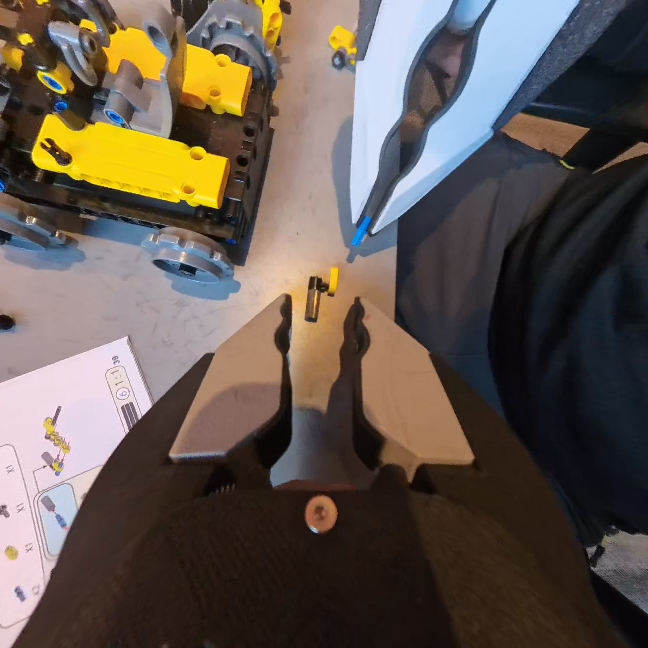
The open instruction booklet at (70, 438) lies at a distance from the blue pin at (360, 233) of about 174 millimeters.
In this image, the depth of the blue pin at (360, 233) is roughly 144 millimeters.
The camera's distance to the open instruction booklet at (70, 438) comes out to 129 millimeters.
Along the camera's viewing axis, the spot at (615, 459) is 191 millimeters out.
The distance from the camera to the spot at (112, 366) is 137 millimeters.
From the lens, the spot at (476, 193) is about 288 millimeters away.
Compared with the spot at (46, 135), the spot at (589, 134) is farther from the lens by 226 millimeters.
